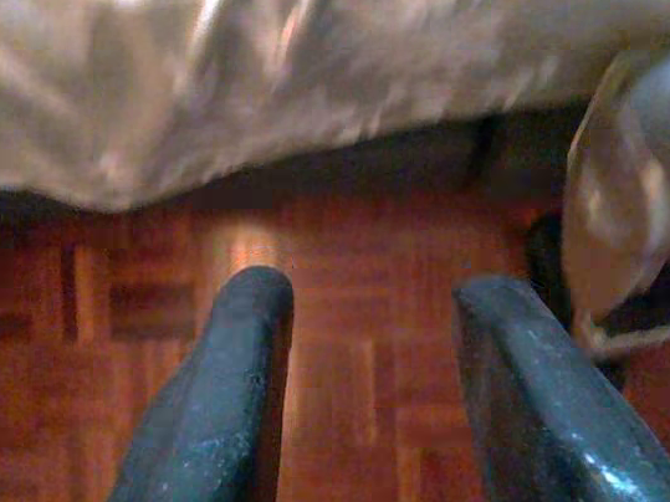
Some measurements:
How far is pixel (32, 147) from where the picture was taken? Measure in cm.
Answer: Maybe 28.6cm.
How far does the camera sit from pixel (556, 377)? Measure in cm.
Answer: The depth is 6.5cm.
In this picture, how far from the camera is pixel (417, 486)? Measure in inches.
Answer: Close to 24.2in.
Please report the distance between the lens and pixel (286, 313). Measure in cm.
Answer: Around 9.0cm.
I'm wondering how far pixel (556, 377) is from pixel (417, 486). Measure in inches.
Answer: approx 24.4in
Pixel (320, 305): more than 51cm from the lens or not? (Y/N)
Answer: Y
